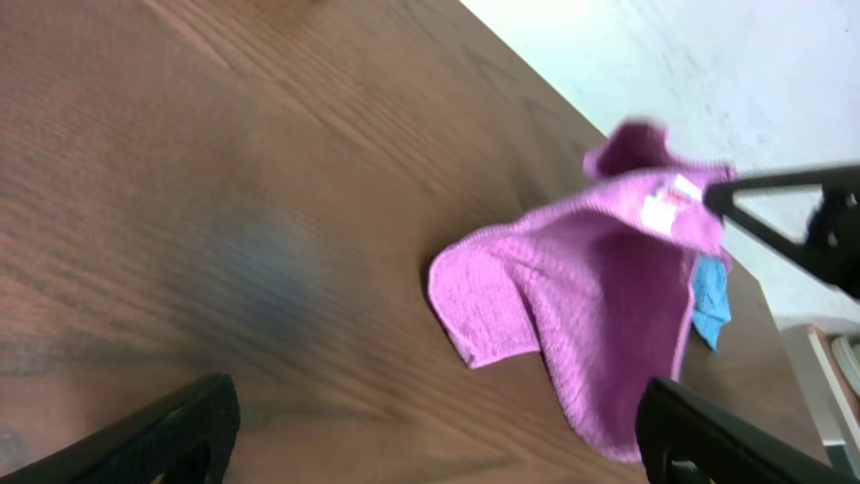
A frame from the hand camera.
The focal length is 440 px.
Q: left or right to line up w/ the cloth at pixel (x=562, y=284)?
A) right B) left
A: A) right
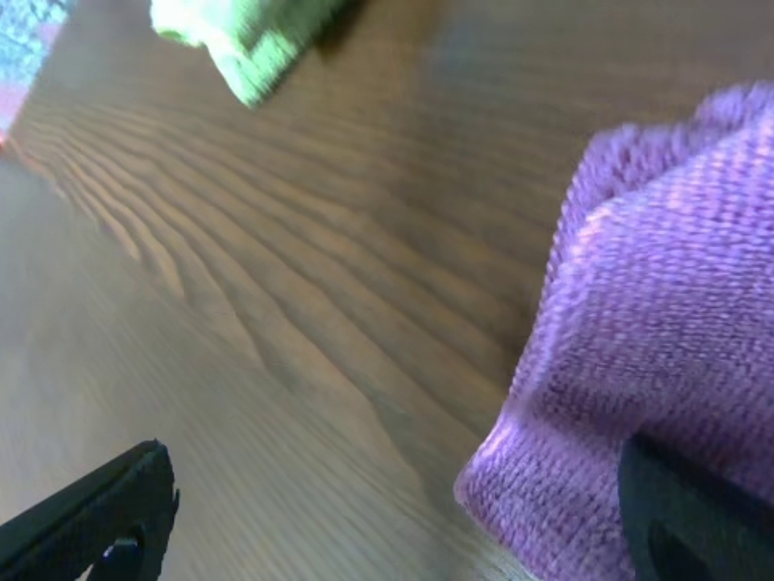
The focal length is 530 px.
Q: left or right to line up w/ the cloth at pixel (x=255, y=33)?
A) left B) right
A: A) left
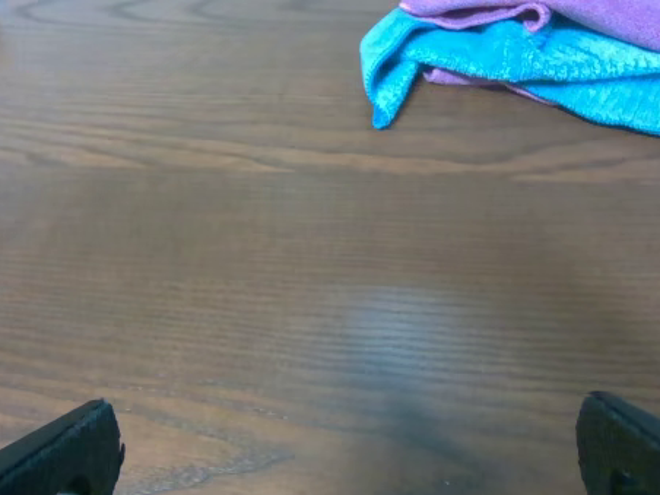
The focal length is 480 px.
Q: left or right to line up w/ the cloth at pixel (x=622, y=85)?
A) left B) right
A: B) right
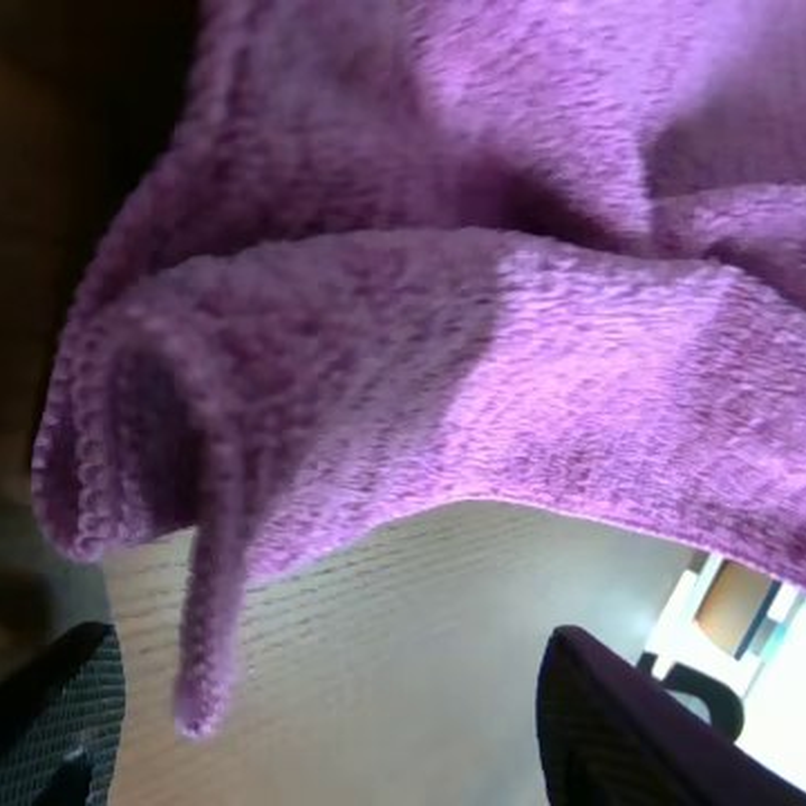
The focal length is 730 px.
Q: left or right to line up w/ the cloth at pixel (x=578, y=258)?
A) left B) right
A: B) right
